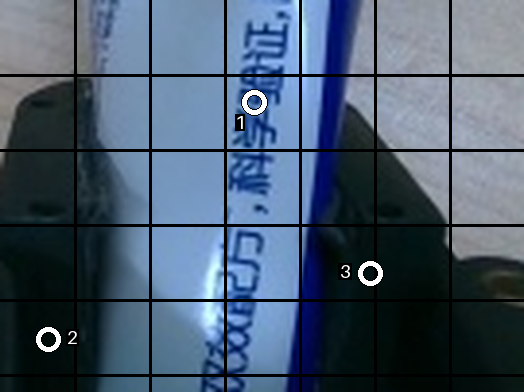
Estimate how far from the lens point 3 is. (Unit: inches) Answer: approx. 3.1 in
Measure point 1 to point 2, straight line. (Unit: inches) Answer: approx. 1.1 in
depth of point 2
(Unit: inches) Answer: approx. 3.1 in
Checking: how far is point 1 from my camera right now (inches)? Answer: approx. 2.9 in
